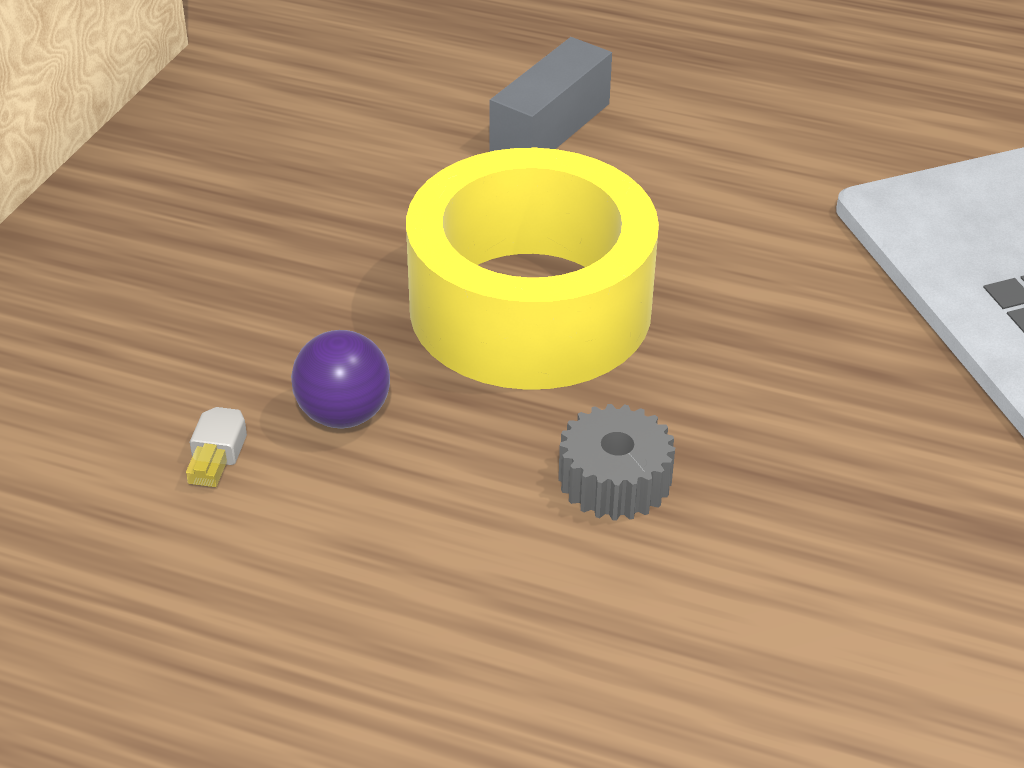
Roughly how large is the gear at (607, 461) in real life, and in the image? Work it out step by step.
Real span ≈ 4.4 cm
Edges: (559, 456), (672, 468)
Span in the image = √((672 − 559)² + (468 − 456)²) = 114 px
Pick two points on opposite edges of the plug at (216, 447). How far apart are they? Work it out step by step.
Real span ≈ 2.0 cm
Edges: (191, 437), (237, 456)
Span in the image = √((237 − 191)² + (456 − 437)²) = 50 px
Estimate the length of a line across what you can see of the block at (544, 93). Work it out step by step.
Real span ≈ 3.9 cm
Edges: (527, 71), (574, 132)
Span in the image = √((574 − 527)² + (132 − 71)²) = 77 px
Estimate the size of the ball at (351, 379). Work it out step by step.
Real span ≈ 3.9 cm
Edges: (291, 379), (389, 379)
Span in the image = 389 − 291 = 98 px
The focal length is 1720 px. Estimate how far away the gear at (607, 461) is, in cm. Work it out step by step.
Distance = focal length × real span / span in the image = 1720 × 4.4 / 114 = 66.4 cm
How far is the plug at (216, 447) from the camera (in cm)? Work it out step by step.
Distance = focal length × real span / span in the image = 1720 × 2.0 / 50 = 68.8 cm
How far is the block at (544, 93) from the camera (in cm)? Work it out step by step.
Distance = focal length × real span / span in the image = 1720 × 3.9 / 77 = 87.1 cm
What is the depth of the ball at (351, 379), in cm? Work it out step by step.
Distance = focal length × real span / span in the image = 1720 × 3.9 / 98 = 68.4 cm
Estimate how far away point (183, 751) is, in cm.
58.7
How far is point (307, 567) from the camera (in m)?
0.648
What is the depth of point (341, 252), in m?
0.788
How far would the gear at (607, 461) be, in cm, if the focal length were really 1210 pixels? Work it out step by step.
Distance = focal length × real span / span in the image = 1210 × 4.4 / 114 = 46.7 cm
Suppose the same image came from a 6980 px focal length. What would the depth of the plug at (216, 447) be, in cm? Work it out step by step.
Distance = focal length × real span / span in the image = 6980 × 2.0 / 50 = 279.2 cm
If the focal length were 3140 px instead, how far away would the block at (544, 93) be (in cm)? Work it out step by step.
Distance = focal length × real span / span in the image = 3140 × 3.9 / 77 = 159.0 cm
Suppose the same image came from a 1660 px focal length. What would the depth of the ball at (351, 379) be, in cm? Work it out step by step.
Distance = focal length × real span / span in the image = 1660 × 3.9 / 98 = 66.1 cm
